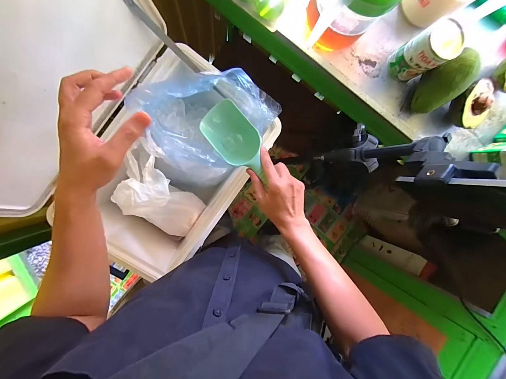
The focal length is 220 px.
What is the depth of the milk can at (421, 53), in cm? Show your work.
Opposite edges: (391, 76), (462, 28)
True size ≈ 17.5 cm
Apparent size = √((462 - 391)² + (76 - 28)²) = 86 px
Depth = focal length × true size / apparent size = 220 × 17.5 / 86 = 44.8 cm
